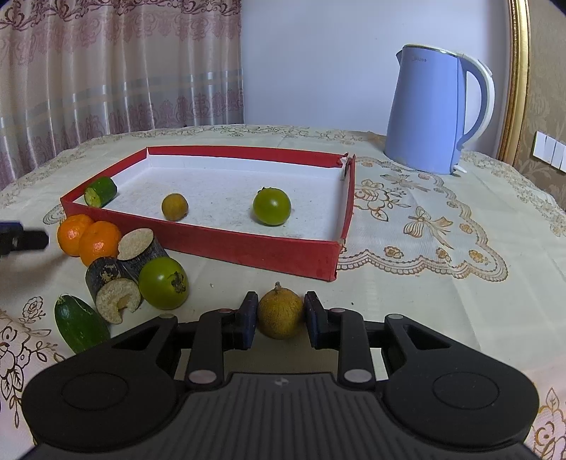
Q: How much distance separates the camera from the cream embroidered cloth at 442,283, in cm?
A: Its depth is about 18.6 cm.
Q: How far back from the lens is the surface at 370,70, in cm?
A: It's roughly 88.4 cm from the lens.
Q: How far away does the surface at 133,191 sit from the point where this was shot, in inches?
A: The surface at 133,191 sits about 12.5 in away.
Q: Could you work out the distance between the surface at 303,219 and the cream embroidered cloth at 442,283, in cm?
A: The distance is about 14.4 cm.
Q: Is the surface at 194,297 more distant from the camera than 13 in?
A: No
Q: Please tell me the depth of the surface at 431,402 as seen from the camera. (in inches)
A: The surface at 431,402 sits about 1.6 in away.
